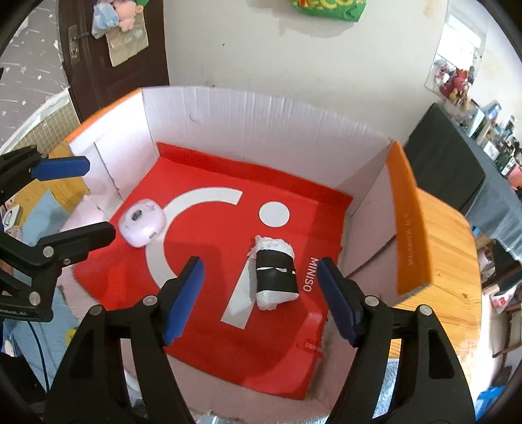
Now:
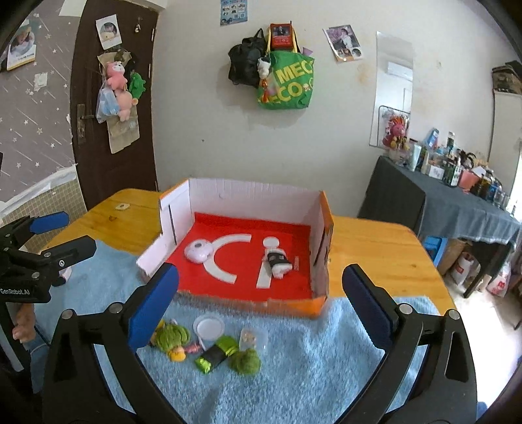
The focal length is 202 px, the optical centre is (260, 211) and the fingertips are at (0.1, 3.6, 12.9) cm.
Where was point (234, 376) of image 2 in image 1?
out of view
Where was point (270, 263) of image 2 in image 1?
[257, 275]
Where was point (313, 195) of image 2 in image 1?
[373, 143]
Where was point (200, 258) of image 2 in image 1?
[139, 239]
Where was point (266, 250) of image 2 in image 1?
[259, 239]
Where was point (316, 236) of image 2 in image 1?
[363, 222]
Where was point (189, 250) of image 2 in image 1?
[122, 223]
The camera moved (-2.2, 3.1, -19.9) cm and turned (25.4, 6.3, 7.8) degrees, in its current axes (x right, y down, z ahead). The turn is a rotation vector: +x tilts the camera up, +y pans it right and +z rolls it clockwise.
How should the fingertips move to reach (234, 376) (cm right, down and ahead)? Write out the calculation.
Same point in image 1: out of view, so can't triangulate
Depth ≈ 16.9 cm
Right of the camera ≈ -2.9 cm
Down from the camera ≈ 18.6 cm
Offset = (right, down, depth) - fingertips = (-2.9, 18.6, 16.9) - (0.1, 3.6, 12.9) = (-3.0, 15.0, 4.0) cm
Between the fingers? no
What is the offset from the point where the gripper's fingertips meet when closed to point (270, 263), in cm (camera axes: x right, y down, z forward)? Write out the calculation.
Same point in image 1: (257, 275)
Lens distortion: small
Without the rotation = (257, 275) rotated by (-25.4, -6.3, -7.8) degrees = (249, 401)
Shift in y = 401 - 263 = 138 px
Pixels from centre = 401 - 211 = 190 px
Depth = (focal length · move down - pixels from centre · move ahead) / shift = (202 · 3.1 - 190 · (-19.9)) / 138 = (626.2 - (-3781)) / 138 = 4407.2 / 138 = 31.9 cm
Right of the camera ≈ 1.7 cm
Down from the camera ≈ 8.4 cm
Offset = (right, down, depth) - fingertips = (1.7, 8.4, 31.9) - (0.1, 3.6, 12.9) = (1.6, 4.8, 19.0) cm
Between the fingers? no
